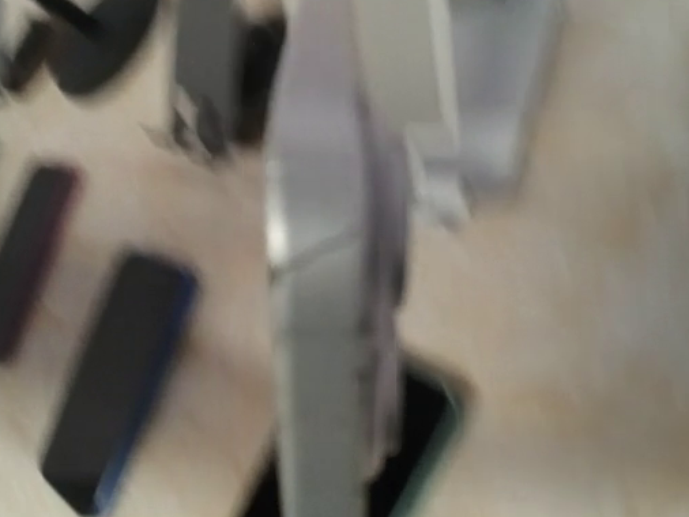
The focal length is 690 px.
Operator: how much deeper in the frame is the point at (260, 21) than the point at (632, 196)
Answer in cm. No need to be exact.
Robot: 15 cm, approximately.
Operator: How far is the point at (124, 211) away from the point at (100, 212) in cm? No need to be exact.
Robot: Looks like 3 cm.
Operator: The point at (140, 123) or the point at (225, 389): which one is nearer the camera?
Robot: The point at (225, 389) is nearer.
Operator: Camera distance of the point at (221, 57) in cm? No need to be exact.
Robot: Estimated at 34 cm.
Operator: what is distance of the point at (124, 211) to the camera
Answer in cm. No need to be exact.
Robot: Close to 42 cm.
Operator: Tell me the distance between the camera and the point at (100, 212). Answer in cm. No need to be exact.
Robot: Estimated at 44 cm.
